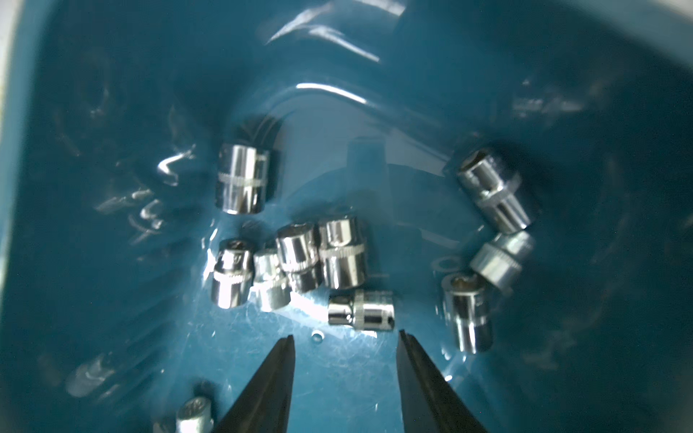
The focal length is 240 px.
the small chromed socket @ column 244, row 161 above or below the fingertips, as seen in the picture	Above.
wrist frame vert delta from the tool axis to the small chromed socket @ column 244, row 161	Up: 62 millimeters.
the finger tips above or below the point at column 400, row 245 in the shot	Below.
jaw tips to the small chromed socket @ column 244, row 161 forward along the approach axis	29 millimeters.
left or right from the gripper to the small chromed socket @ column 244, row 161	Left.
